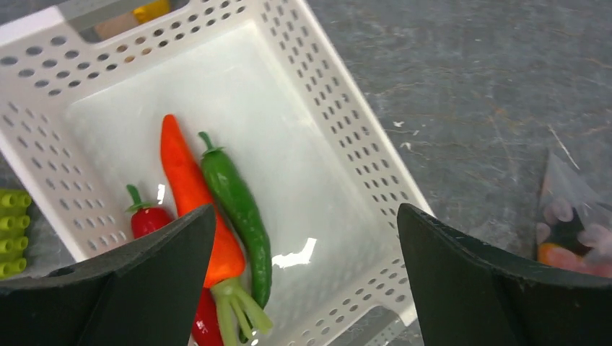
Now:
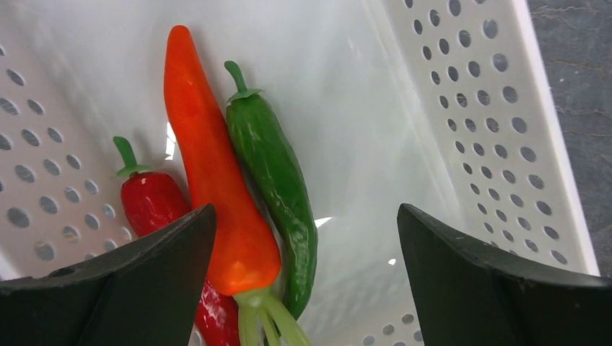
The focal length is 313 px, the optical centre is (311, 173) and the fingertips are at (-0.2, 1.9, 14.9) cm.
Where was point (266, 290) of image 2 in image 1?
[235, 281]
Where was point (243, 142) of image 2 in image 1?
[213, 179]
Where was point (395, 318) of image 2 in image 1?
[338, 305]
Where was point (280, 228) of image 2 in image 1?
[242, 236]
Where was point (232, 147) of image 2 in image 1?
[206, 185]
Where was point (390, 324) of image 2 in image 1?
[336, 309]
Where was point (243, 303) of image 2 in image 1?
[219, 292]
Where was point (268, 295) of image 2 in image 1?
[238, 286]
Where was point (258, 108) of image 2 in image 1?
[221, 157]
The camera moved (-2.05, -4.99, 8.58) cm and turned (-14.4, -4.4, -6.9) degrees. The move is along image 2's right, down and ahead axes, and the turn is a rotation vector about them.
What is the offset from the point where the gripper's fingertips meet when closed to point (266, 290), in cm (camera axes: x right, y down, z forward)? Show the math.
Match in image 1: (235, 281)
Lens distortion: small
Without the rotation = (235, 281) rotated by (14.4, 4.4, 6.9) degrees = (256, 190)
Shift in y = 190 − 290 = -100 px
Pixels from centre = 190 − 173 = 17 px
Depth = (focal length × move down − pixels from centre × move ahead) / shift = (313 × (-4.99) − 17 × 8.58) / (-100) = (-1561.87 − 145.86) / (-100) = -1707.73 / (-100) = 17.1 cm
Right of the camera = (x − centre x) × depth / focal length = (266 − 311) × 17.1 / 313 = -2.5 cm
Down from the camera = (y − centre y) × depth / focal length = (290 − 173) × 17.1 / 313 = 6.4 cm
Offset = (right, down, depth) − fingertips = (-2.5, 6.4, 17.1) − (-0.2, 1.9, 14.9) = (-2.3, 4.5, 2.2) cm
Would the fingertips close on that exact spot? no
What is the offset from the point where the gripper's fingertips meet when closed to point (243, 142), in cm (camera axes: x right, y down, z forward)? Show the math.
Match in image 1: (213, 179)
Lens distortion: small
Without the rotation = (213, 179) rotated by (14.4, 4.4, 6.9) degrees = (241, 89)
Shift in y = 89 − 142 = -53 px
Pixels from centre = 89 − 173 = -84 px
Depth = (focal length × move down − pixels from centre × move ahead) / shift = (313 × (-4.99) − (-84) × 8.58) / (-53) = (-1561.87 − (-720.72)) / (-53) = -841.15 / (-53) = 15.9 cm
Right of the camera = (x − centre x) × depth / focal length = (243 − 311) × 15.9 / 313 = -3.5 cm
Down from the camera = (y − centre y) × depth / focal length = (142 − 173) × 15.9 / 313 = -1.6 cm
Offset = (right, down, depth) − fingertips = (-3.5, -1.6, 15.9) − (-0.2, 1.9, 14.9) = (-3.3, -3.5, 1.0) cm
Would the fingertips close on that exact spot? no
